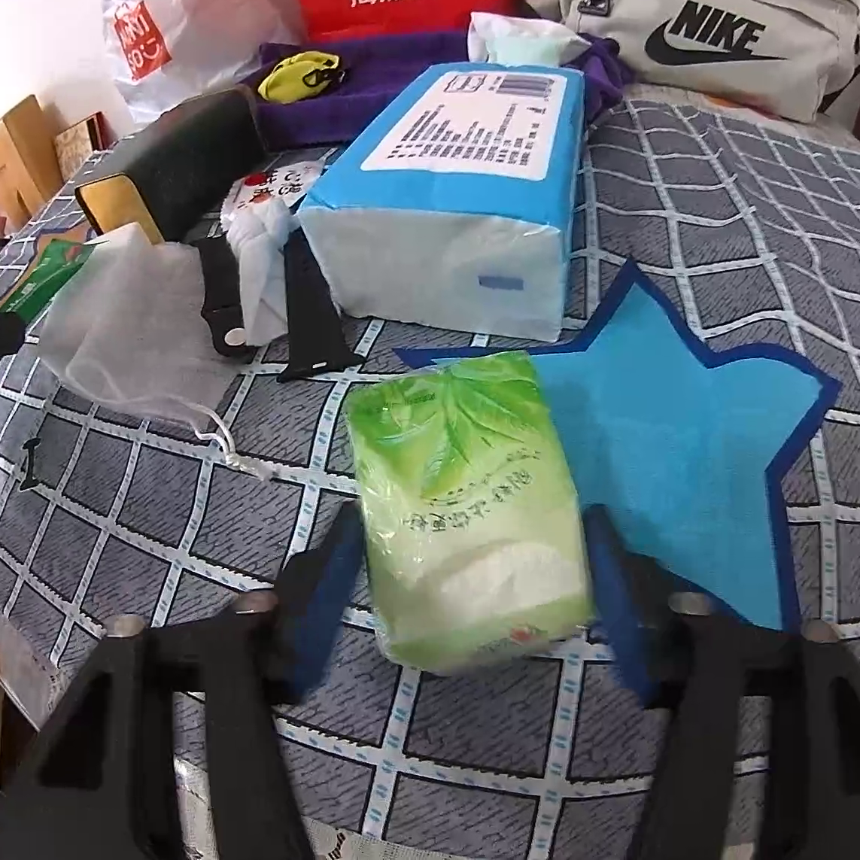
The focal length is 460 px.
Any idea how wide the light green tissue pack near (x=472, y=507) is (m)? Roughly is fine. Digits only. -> 0.05
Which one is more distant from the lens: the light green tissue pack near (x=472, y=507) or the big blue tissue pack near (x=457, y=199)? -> big blue tissue pack
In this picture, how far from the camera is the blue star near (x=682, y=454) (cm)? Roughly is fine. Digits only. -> 13
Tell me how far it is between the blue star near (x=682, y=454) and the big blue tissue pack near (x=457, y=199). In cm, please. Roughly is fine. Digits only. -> 11
